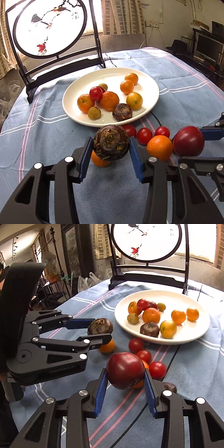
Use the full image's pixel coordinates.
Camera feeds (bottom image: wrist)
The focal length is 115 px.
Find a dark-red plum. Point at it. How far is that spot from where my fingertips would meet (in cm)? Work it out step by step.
Where the fingertips would meet: pixel (126, 374), depth: about 12.9 cm
Dark-red plum: pixel (125, 370), depth: about 10.1 cm
Ahead = object depth - fingertip depth = 10.1 - 12.9 = -2.8 cm
Right of the fingertips: about -0.2 cm
Down from the fingertips: about -1.2 cm
Distance = sqrt(ahead^2 + right^2 + down^2) = sqrt((-2.8)^2 + (-0.2)^2 + (-1.2)^2) = 3.1 cm
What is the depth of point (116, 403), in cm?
16.3
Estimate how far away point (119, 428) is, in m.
0.133
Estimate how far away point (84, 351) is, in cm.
12.0
